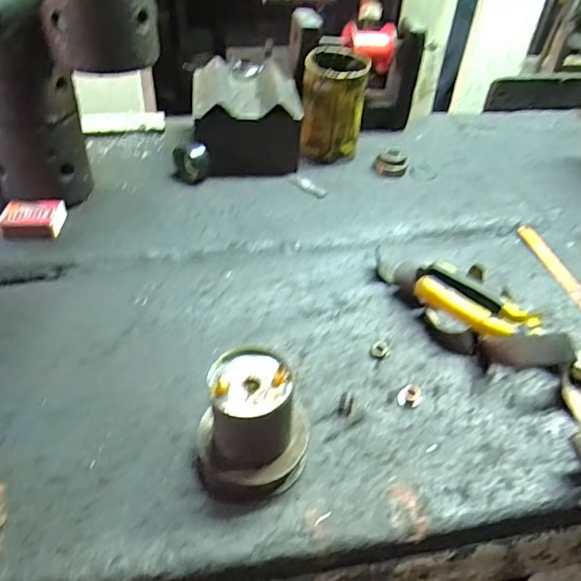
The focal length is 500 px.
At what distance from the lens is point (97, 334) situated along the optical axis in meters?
0.42

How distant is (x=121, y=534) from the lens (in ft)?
0.98

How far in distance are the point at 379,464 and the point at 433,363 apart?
0.11 metres

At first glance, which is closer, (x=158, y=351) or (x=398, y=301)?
(x=158, y=351)

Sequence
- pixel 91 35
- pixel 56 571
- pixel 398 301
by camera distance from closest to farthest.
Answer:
pixel 56 571, pixel 91 35, pixel 398 301

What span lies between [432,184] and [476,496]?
39.4cm

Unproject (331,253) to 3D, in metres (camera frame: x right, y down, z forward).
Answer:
(0.041, -0.038, 0.506)

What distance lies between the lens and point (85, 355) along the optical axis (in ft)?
1.33

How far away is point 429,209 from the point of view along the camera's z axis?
0.57 meters

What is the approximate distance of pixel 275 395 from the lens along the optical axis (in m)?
0.30

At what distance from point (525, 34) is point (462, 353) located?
679mm

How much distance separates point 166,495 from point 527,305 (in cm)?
35.3

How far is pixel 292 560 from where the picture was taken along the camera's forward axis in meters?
0.30

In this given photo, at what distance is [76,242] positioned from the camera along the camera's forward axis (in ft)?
1.62

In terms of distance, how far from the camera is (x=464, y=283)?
1.455 feet

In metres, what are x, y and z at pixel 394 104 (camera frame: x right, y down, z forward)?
(0.142, -0.254, 0.688)

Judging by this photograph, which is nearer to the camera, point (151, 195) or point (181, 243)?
point (181, 243)

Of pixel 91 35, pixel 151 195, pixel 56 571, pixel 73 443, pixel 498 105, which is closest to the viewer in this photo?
pixel 56 571

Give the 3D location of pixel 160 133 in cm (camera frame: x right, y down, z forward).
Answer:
(-16.8, -20.3, 65.0)

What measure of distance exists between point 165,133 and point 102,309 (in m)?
0.31

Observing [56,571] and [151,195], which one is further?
[151,195]

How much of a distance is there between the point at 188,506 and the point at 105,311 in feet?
0.62

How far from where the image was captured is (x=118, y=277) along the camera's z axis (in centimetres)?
46.5
